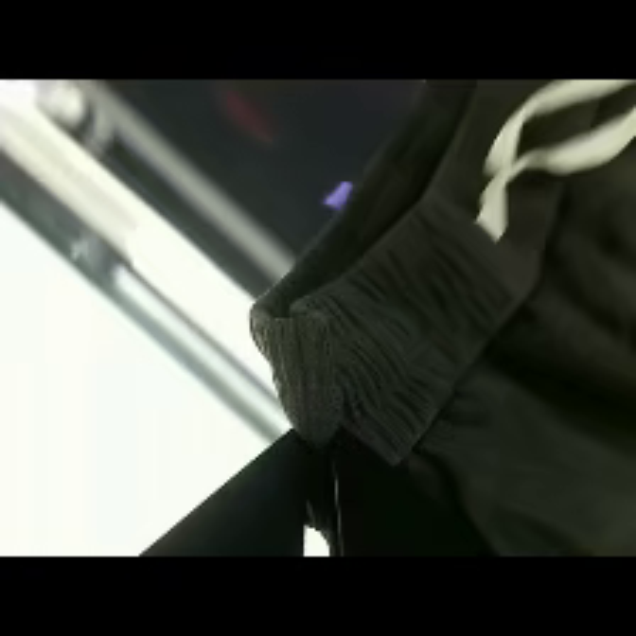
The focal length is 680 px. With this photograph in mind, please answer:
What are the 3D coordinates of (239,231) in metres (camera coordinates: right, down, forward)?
(-0.030, -0.051, 0.357)

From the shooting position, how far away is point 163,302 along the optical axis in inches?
14.79

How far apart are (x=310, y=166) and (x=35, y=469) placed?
248 millimetres

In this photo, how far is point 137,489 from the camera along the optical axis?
0.401 meters

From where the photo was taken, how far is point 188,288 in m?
0.370

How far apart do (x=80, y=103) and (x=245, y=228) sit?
0.367 ft

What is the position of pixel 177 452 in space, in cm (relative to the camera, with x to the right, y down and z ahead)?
(-6.8, 7.1, 39.1)

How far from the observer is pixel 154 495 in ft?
1.309

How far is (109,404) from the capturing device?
0.396 meters

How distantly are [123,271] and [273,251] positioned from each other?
8.7cm

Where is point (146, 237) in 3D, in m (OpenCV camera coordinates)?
(-0.082, -0.050, 0.370)

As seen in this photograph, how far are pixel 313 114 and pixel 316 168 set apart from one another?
0.026 meters

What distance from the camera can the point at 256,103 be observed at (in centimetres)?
34.2

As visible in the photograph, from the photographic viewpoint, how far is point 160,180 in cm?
36.2

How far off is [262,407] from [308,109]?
6.22 inches

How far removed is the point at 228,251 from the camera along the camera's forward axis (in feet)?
1.184

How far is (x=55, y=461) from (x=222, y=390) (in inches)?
4.72

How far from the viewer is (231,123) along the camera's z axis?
1.136ft
